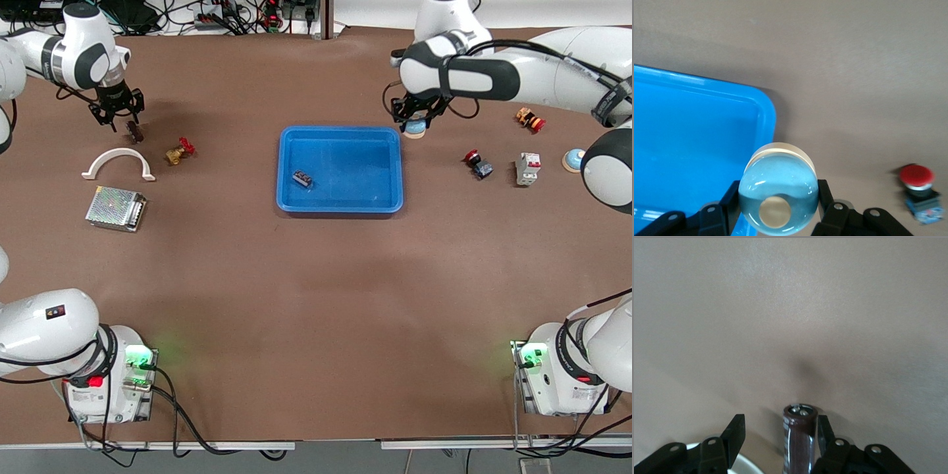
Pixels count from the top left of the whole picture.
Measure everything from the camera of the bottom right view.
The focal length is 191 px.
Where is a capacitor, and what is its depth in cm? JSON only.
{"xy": [800, 439], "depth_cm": 14.8}
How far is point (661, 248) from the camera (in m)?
0.180
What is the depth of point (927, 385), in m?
0.149
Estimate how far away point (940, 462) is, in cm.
15.6
